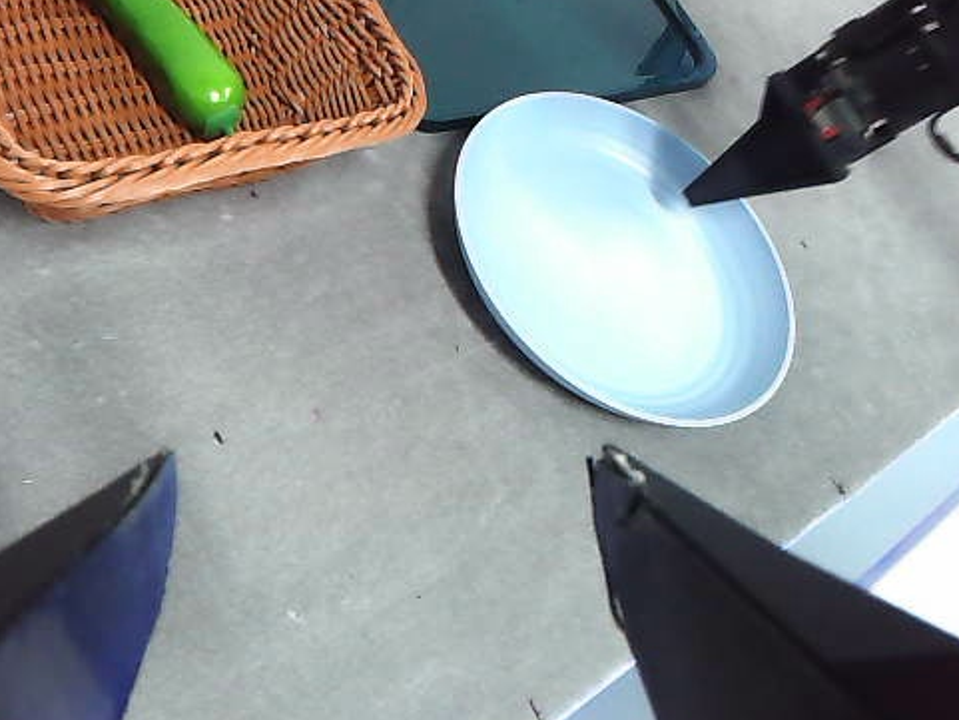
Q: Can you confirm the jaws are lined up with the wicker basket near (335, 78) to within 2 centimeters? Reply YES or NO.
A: NO.
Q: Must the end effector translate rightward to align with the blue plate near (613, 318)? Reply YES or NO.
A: YES.
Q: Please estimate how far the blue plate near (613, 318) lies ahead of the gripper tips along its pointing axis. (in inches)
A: 12.8 inches.
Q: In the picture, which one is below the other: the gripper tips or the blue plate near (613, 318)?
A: The gripper tips.
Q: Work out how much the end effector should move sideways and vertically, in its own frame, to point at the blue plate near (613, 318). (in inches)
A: Right 4.5 inches, down 4.0 inches.
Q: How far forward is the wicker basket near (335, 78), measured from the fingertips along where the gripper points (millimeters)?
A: 323 millimeters.
